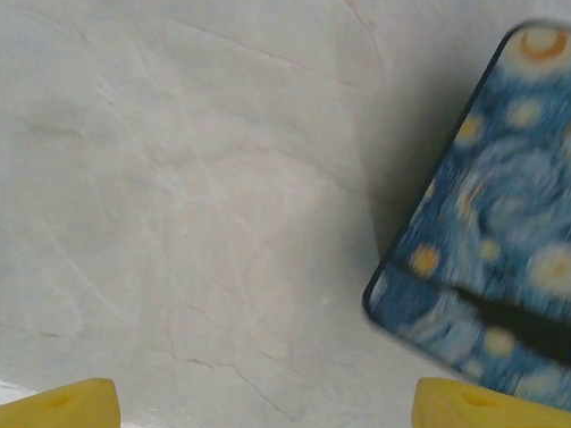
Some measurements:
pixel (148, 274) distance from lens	20.9 centimetres
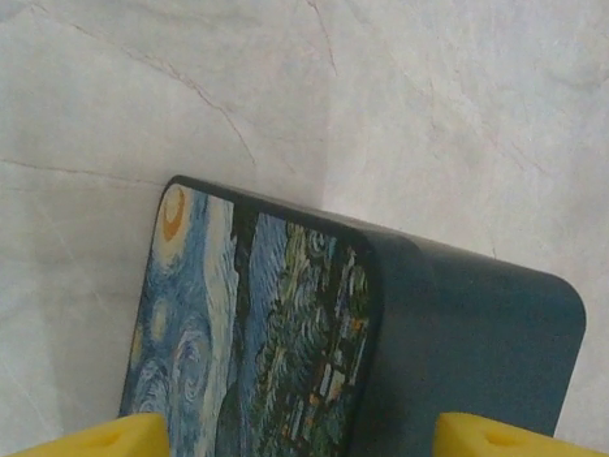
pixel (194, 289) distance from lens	15.6 centimetres
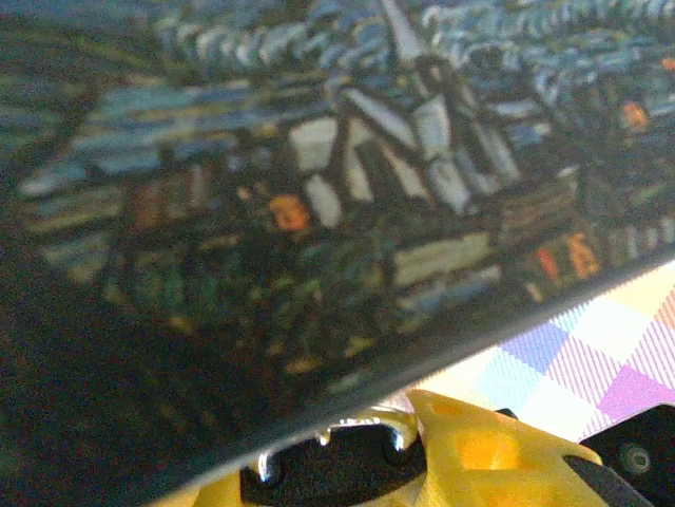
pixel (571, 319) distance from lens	73.2 centimetres
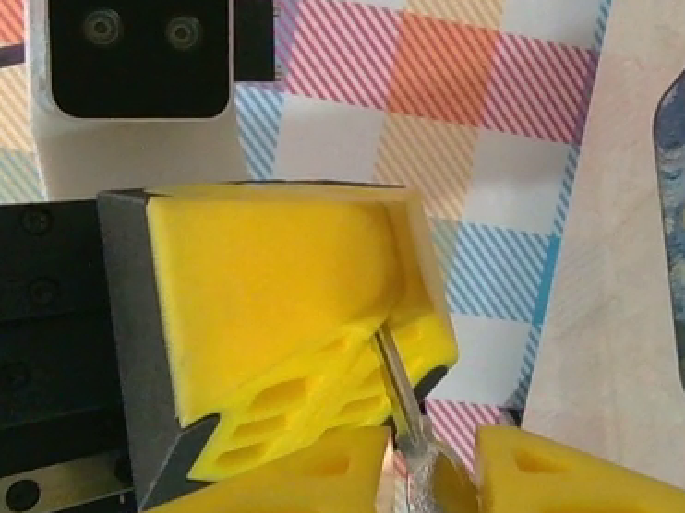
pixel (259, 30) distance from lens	18.5 centimetres
